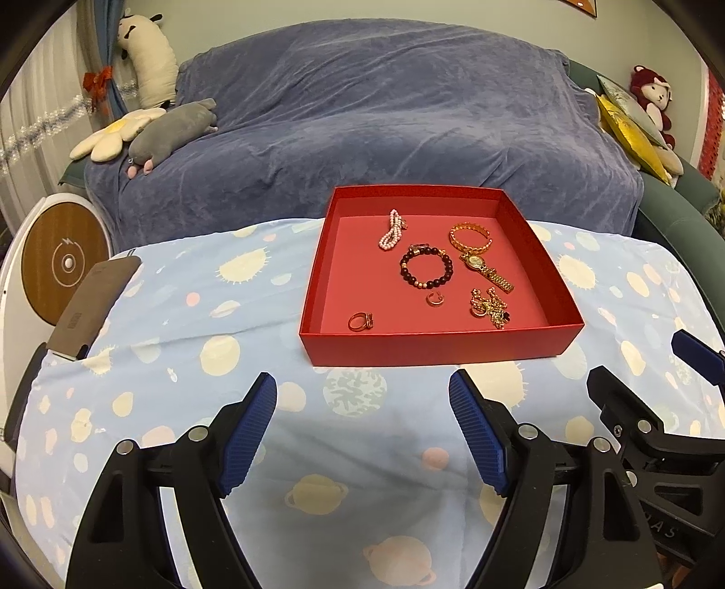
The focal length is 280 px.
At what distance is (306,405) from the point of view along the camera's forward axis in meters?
0.213

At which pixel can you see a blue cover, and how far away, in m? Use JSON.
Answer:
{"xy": [362, 113], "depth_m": 0.823}

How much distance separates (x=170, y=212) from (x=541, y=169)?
1.220 metres

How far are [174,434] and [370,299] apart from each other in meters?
0.234

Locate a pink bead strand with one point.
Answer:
[393,229]

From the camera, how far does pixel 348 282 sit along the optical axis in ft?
0.991

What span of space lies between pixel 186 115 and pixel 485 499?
1.362m

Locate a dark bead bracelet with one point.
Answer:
(426, 270)

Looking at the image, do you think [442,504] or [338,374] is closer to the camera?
[442,504]

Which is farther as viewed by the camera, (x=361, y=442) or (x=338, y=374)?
(x=338, y=374)

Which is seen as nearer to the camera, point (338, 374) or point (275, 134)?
point (338, 374)

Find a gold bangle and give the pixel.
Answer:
(470, 238)

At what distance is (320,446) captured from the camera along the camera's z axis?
0.624 ft

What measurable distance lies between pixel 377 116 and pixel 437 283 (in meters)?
0.797

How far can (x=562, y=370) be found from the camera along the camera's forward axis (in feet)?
0.708

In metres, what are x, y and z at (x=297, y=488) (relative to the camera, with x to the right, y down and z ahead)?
(-0.049, 0.133, 0.168)

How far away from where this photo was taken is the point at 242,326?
266 millimetres

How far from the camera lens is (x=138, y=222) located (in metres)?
0.764

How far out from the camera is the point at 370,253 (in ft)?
1.090

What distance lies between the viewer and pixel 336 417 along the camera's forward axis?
8.10 inches

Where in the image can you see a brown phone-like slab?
[94, 295]

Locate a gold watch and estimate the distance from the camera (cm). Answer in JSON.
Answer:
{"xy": [486, 270], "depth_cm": 29.7}

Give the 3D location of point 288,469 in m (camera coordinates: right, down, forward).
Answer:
(-0.056, 0.122, 0.178)
